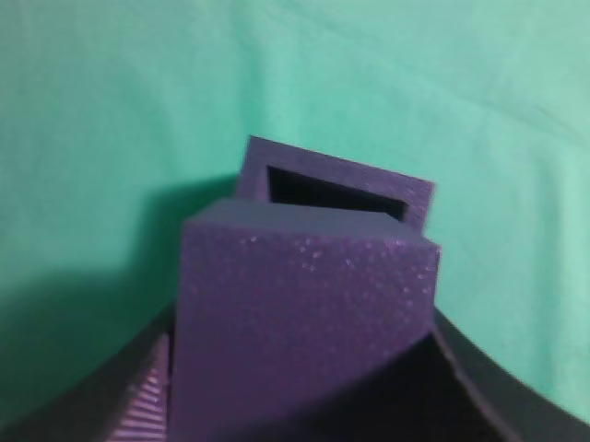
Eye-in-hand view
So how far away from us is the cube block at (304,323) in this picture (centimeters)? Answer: 9.1
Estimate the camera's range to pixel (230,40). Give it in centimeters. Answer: 29.2
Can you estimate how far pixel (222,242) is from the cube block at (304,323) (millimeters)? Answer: 23
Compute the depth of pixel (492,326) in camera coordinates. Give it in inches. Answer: 10.6
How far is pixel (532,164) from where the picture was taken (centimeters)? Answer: 27.6
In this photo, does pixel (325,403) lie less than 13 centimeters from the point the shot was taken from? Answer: yes
